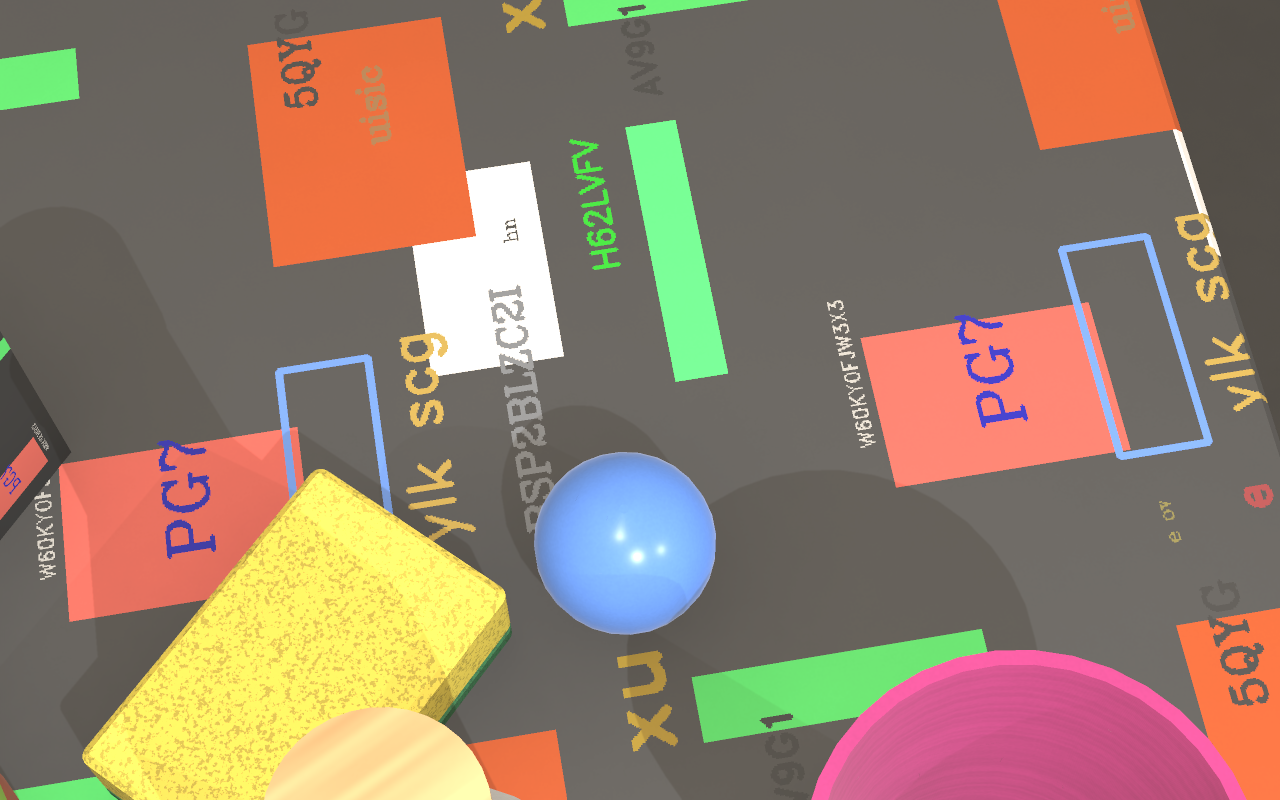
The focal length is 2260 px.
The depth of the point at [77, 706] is 21.2 inches.
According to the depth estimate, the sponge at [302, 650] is 20.2 inches from the camera.
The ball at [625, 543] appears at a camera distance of 20.1 inches.
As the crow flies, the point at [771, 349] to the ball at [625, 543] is 3.5 inches.
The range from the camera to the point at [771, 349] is 22.7 inches.
